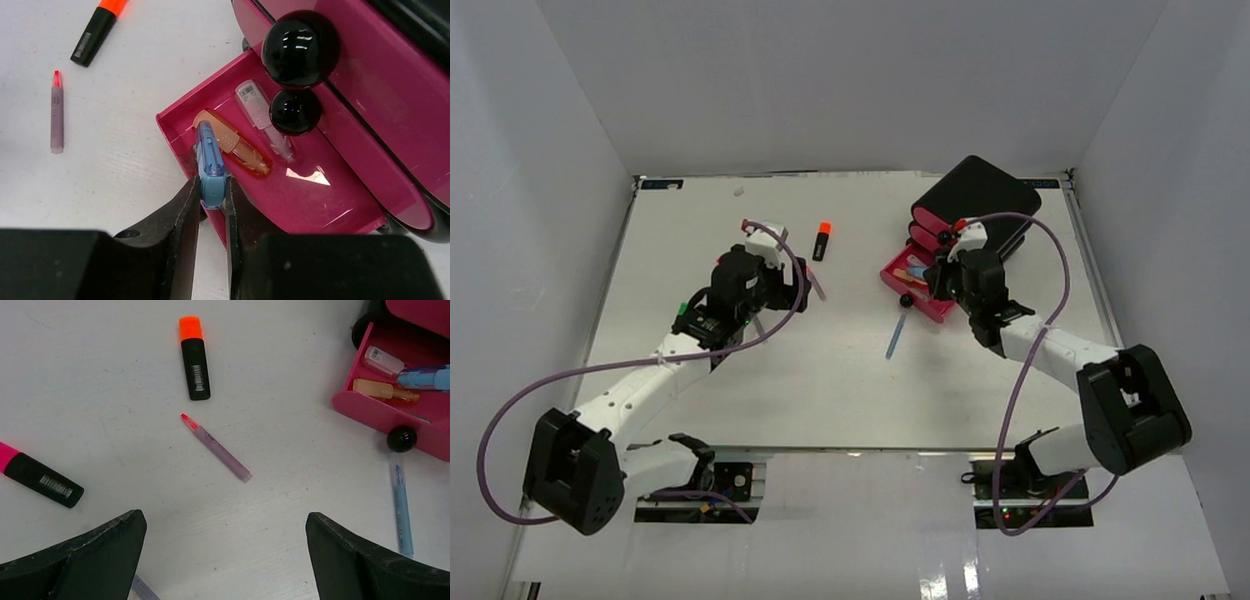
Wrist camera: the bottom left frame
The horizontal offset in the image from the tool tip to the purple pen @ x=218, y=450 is 14 mm to the left.
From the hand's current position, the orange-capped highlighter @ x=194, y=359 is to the left.
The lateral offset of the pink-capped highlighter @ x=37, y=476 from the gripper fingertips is 190 mm to the left.
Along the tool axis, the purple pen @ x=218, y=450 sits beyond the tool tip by 154 mm.
